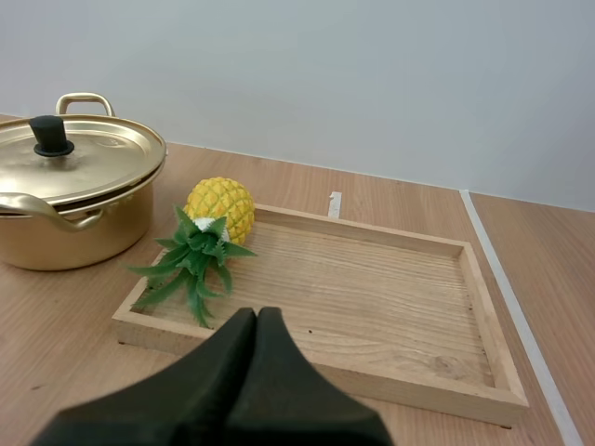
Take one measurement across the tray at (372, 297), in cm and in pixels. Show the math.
Real size ≈ 20.1 cm
Edges: (234, 282), (504, 338)
Apparent size = √((504 − 234)² + (338 − 282)²) = 276 px
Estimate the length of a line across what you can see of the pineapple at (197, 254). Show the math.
Real size ≈ 10.3 cm
Edges: (169, 296), (244, 188)
Apparent size = √((244 − 169)² + (296 − 188)²) = 131 px
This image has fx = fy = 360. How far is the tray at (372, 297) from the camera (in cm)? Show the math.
Depth = focal length × real size / apparent size = 360 × 20.1 / 276 = 26.2 cm
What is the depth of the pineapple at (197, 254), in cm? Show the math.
Depth = focal length × real size / apparent size = 360 × 10.3 / 131 = 28.3 cm
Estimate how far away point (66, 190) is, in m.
0.253
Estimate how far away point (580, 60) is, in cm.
36.8
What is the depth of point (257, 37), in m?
0.402
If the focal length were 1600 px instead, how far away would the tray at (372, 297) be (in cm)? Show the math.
Depth = focal length × real size / apparent size = 1600 × 20.1 / 276 = 116.5 cm
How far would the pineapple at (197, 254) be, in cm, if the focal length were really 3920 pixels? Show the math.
Depth = focal length × real size / apparent size = 3920 × 10.3 / 131 = 308.2 cm
